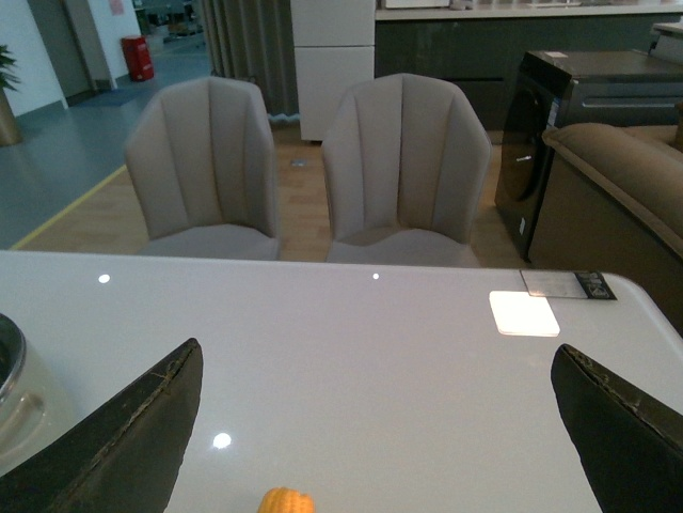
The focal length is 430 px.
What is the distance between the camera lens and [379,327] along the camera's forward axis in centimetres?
63.7

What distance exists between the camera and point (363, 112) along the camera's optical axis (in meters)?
1.109

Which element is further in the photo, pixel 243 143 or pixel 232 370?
pixel 243 143

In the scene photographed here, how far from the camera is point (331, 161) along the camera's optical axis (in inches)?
44.20

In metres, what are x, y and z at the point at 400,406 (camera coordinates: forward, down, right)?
(0.517, 0.176, 0.072)

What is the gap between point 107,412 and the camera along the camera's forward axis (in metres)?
0.073

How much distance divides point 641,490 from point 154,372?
0.304ft

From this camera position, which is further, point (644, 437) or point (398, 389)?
point (398, 389)

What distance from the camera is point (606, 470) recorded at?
0.081 metres

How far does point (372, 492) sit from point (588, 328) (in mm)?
414

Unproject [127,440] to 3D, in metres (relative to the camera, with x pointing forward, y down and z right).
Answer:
(0.070, 0.030, -0.036)

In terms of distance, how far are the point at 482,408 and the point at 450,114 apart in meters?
0.810

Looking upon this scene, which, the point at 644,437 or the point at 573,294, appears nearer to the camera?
the point at 644,437

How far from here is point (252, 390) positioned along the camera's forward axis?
1.767ft

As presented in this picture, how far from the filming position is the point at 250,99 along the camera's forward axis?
3.693 feet

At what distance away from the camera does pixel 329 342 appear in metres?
0.613

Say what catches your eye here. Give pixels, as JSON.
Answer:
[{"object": "corn", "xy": [285, 500]}]
